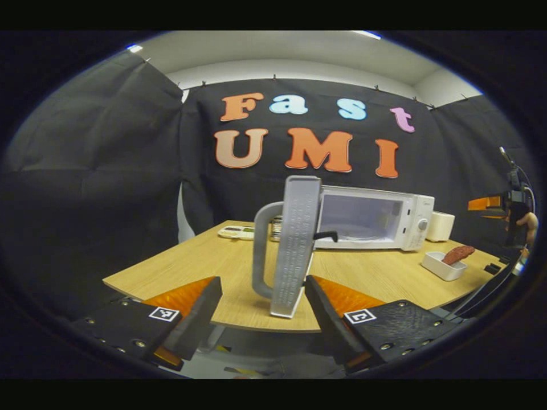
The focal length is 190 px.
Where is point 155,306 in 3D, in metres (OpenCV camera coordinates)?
(-0.066, 0.066, 0.072)

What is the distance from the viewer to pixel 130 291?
0.693ft

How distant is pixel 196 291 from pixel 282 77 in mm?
1398

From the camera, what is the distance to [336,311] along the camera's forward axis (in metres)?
0.09

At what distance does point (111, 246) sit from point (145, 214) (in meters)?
0.29

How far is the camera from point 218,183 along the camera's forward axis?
106.0cm

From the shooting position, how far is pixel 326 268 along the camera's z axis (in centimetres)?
42.4

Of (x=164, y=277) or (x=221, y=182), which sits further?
(x=221, y=182)

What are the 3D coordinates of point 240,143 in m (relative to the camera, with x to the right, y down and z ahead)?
(-0.184, -0.405, 0.981)

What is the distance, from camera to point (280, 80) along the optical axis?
932 mm

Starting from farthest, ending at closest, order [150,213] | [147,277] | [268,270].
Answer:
[150,213] → [268,270] → [147,277]

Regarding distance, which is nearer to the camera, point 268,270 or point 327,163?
point 268,270

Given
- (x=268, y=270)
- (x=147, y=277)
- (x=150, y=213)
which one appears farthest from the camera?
(x=150, y=213)

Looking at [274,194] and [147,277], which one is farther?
[274,194]

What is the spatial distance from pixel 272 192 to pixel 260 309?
2.701 ft

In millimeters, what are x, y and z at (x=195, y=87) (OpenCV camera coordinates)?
(-538, -960, 957)

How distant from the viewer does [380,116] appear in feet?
2.83

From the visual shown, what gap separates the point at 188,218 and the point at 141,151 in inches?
23.73

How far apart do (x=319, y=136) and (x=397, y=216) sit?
0.64 metres

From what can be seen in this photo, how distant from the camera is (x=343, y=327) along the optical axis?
0.07m

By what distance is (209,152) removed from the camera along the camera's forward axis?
40.89 inches

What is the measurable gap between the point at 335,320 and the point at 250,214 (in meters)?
1.03

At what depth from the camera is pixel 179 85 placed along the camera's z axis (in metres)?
1.02
